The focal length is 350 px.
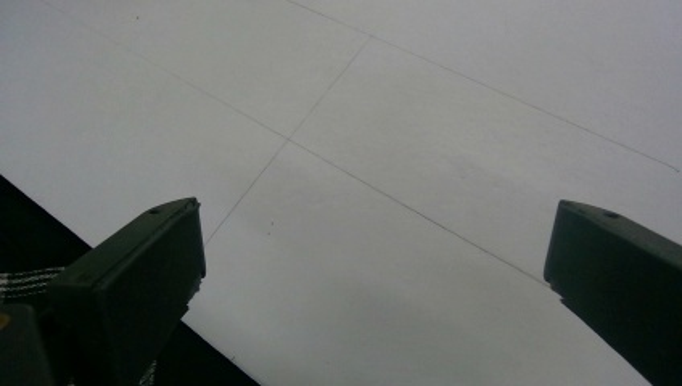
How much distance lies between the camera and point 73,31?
24.9cm

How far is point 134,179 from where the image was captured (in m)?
0.201

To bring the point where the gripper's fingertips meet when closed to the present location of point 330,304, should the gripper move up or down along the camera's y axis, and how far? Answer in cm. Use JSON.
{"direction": "down", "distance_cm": 4.8}

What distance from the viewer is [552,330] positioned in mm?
159

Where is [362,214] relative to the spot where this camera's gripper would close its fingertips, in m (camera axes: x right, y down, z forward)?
(0.003, 0.005, 0.072)

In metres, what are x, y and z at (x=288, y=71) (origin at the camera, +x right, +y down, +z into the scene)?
(-0.033, -0.078, 0.224)

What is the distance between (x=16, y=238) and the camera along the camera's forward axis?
0.193 meters

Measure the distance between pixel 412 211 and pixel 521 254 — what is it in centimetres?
5.7

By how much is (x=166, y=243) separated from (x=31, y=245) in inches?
6.98

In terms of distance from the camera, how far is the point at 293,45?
0.232 meters

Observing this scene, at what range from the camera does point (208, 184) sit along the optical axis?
0.197 m

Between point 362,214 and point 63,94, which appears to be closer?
point 362,214

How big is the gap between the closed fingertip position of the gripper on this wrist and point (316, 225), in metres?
0.076

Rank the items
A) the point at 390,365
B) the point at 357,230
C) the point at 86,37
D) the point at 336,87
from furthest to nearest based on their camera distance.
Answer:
the point at 86,37 > the point at 336,87 > the point at 357,230 > the point at 390,365

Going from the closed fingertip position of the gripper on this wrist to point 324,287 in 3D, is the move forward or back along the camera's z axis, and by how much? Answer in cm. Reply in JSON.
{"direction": "forward", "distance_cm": 6.0}

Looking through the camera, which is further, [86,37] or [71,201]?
[86,37]

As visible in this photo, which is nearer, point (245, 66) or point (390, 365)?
point (390, 365)

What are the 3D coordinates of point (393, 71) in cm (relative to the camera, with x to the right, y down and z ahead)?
(3.3, -7.6, 21.9)

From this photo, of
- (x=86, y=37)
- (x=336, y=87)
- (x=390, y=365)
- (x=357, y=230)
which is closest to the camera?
(x=390, y=365)

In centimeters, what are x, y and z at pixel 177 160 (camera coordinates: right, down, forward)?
(-9.5, -1.9, 20.4)

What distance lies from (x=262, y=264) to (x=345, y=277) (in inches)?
1.67

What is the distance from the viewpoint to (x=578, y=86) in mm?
206

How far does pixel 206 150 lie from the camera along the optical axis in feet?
0.674

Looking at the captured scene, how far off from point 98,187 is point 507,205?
228mm

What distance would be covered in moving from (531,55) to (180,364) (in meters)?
0.261

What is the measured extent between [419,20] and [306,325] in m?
0.203

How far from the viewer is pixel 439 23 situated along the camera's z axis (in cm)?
23.1
